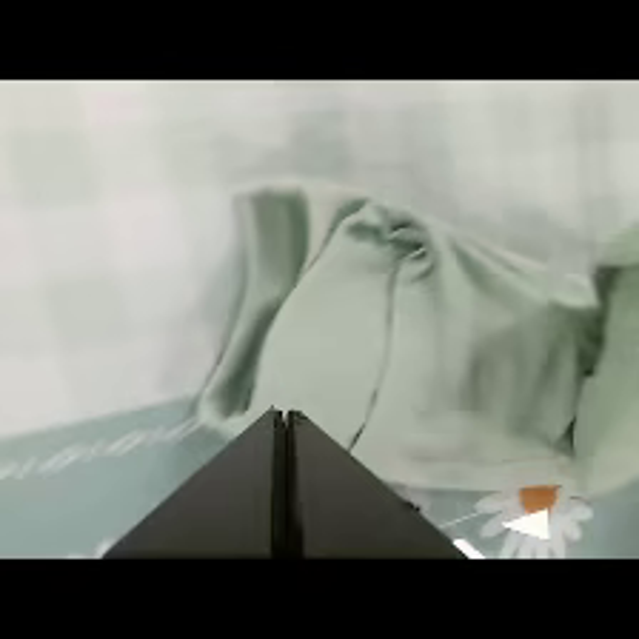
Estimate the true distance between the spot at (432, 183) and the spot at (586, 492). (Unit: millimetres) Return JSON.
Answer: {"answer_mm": 270}
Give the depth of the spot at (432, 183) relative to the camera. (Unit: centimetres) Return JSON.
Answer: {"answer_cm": 44.9}
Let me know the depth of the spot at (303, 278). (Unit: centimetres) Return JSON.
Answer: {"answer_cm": 41.3}
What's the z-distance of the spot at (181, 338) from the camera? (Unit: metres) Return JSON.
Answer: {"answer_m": 0.383}
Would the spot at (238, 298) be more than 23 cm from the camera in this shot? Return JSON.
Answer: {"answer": true}
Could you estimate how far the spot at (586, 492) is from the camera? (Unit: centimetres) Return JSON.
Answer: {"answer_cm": 52.8}
